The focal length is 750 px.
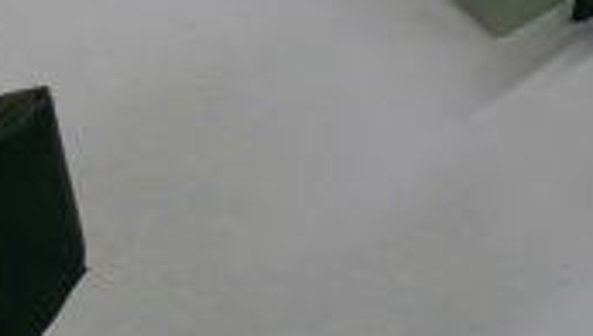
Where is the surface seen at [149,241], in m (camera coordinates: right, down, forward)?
(-0.037, 0.019, 0.198)

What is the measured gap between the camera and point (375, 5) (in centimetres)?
23.4

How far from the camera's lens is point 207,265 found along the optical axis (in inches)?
7.64

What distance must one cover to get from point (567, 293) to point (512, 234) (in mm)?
21

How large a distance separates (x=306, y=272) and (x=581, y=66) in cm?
10.5

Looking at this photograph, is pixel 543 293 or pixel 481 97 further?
pixel 481 97

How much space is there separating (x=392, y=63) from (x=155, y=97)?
6.9cm

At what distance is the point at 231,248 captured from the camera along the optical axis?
196 millimetres

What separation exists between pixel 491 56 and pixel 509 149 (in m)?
0.033

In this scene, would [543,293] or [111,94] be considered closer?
[543,293]

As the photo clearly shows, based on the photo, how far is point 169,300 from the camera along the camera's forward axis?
0.623ft

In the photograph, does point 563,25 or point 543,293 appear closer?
point 543,293

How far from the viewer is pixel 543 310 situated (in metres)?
0.181

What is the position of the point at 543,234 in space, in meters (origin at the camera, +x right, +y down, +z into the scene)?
(0.066, 0.018, 0.191)

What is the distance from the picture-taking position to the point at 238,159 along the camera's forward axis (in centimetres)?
20.9

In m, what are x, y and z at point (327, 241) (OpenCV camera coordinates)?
(0.009, 0.019, 0.195)

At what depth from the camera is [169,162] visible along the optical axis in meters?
0.210

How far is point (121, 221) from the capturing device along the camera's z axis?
20.2 centimetres

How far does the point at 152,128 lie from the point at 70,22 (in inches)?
1.88

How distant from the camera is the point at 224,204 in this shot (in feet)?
0.664

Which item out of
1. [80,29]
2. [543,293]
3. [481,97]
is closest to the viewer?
[543,293]

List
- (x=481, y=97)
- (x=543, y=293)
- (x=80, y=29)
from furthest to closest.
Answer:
(x=80, y=29), (x=481, y=97), (x=543, y=293)

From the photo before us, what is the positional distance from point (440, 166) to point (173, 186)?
0.073m
